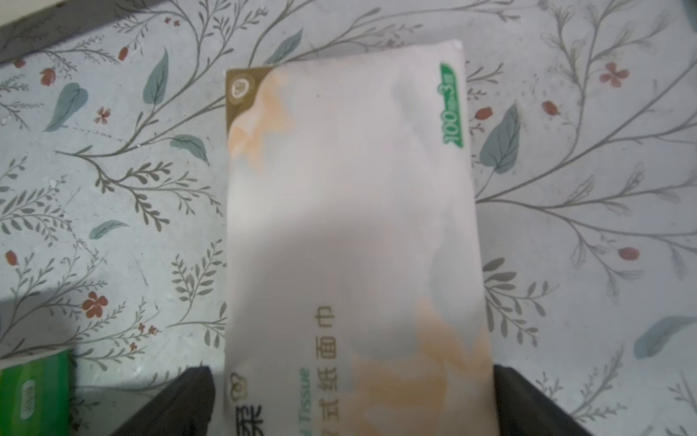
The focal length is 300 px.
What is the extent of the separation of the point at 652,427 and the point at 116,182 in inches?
11.31

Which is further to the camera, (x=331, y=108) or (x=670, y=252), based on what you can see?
(x=670, y=252)

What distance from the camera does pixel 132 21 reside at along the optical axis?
0.185m

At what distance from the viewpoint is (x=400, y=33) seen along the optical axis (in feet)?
0.530

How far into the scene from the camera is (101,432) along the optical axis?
0.515 ft

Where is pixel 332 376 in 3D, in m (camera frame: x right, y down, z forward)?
(-0.005, 0.045, 0.091)

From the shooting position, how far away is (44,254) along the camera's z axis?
174mm

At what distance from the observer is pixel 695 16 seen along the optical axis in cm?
14.3

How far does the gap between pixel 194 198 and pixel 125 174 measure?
0.046 m

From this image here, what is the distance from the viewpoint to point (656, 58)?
14.3cm

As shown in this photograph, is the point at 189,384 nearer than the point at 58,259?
Yes

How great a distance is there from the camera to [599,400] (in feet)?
0.425

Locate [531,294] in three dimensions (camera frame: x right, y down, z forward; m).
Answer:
(0.085, 0.033, 0.138)

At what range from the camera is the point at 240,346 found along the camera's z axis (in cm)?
9.5

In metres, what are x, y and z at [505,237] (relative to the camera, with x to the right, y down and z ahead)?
(0.075, 0.009, 0.142)

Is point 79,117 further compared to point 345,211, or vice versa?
point 79,117

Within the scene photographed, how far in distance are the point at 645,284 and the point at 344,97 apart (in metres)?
0.153

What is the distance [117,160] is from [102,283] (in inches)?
2.61

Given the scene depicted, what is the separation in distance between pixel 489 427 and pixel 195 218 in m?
0.158

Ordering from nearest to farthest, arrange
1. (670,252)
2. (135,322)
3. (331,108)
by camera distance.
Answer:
(331,108), (670,252), (135,322)

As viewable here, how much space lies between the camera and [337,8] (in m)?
0.168

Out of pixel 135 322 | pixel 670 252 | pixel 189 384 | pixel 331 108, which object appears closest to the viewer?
pixel 189 384

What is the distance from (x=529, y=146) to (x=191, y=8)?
0.207m
